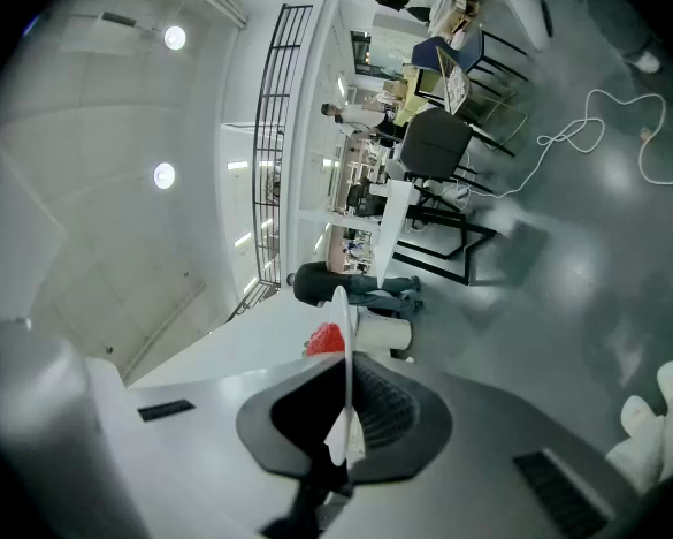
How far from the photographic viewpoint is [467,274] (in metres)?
1.25

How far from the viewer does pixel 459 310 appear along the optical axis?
129.1 cm

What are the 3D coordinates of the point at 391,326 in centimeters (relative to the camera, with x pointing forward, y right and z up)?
(213.3, 71.3, -74.7)

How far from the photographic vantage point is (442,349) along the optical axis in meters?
1.37

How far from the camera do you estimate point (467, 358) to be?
102.9 centimetres

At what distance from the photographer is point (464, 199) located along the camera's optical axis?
1.46m

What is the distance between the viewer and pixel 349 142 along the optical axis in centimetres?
366.2

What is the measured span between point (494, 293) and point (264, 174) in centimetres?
537.8

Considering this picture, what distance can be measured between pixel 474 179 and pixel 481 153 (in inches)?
10.70

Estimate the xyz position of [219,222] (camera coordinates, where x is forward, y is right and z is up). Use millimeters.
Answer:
(4962, -3796, 1478)

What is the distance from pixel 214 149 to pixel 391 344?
6.22 metres

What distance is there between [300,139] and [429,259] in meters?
3.75

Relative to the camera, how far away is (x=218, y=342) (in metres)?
2.06

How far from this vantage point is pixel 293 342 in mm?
2280

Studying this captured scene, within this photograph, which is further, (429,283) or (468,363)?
(429,283)

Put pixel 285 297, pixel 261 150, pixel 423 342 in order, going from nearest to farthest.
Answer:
pixel 423 342 < pixel 285 297 < pixel 261 150

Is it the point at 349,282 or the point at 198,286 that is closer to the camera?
the point at 349,282

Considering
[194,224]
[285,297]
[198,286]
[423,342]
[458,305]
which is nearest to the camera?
[458,305]

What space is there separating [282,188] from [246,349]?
11.802 feet

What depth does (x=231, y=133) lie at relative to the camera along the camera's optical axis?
462.2cm

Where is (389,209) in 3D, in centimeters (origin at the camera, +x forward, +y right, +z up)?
(143.7, 46.3, 53.5)

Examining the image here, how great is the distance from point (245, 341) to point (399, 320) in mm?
2136

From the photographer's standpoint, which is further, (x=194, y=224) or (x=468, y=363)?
(x=194, y=224)
